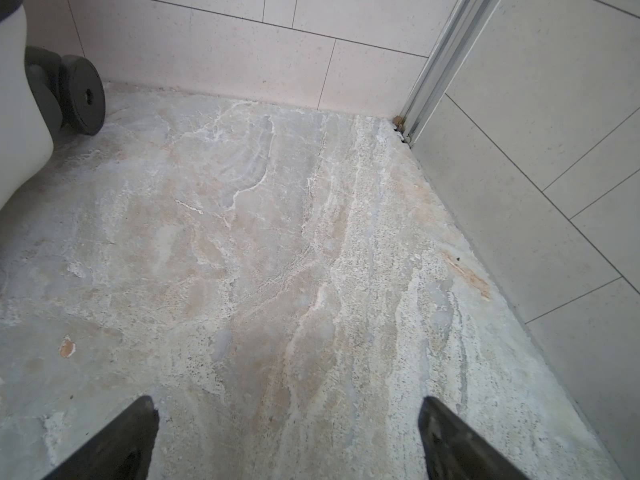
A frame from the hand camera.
<question>Camera distance of the wheel located at (83, 96) in inches? A rough figure will do. Answer in JSON.</question>
<answer>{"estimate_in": 9}</answer>
<question>Seen from the camera, which is farther off, pixel (57, 444) or pixel (428, 226)? Answer in JSON.</question>
<answer>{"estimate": "pixel (428, 226)"}</answer>
<question>How far into the scene is pixel (85, 93), counting from the camera in inches? A rough figure will do. Answer in JSON.</question>
<answer>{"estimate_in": 9}</answer>
<question>What's the depth to pixel (341, 119) in inches? A rough figure will do. Answer in JSON.</question>
<answer>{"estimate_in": 16}</answer>
